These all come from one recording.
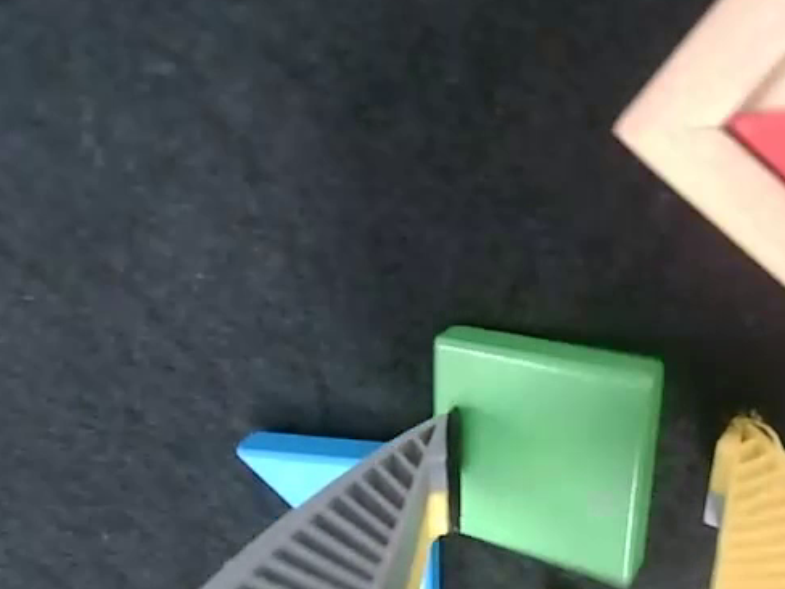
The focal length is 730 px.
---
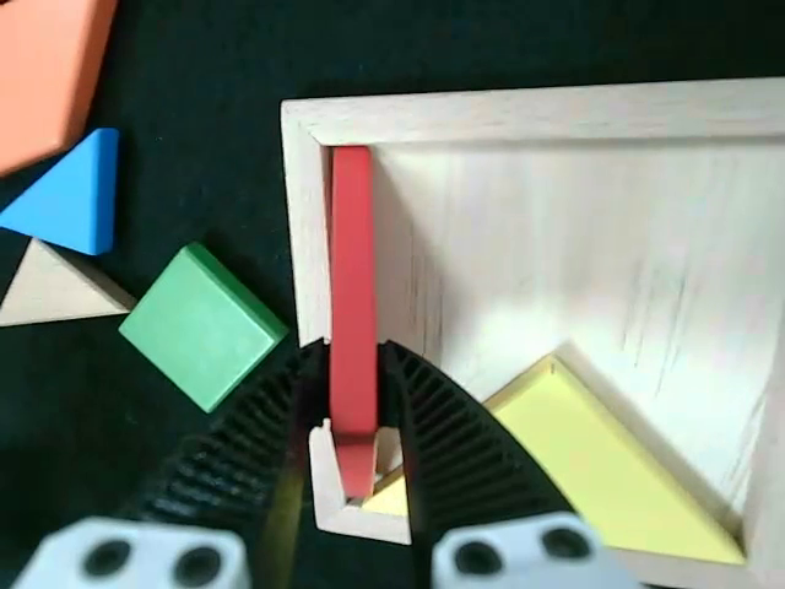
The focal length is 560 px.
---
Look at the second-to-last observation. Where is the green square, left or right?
Right.
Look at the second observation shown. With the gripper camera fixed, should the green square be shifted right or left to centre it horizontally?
Right.
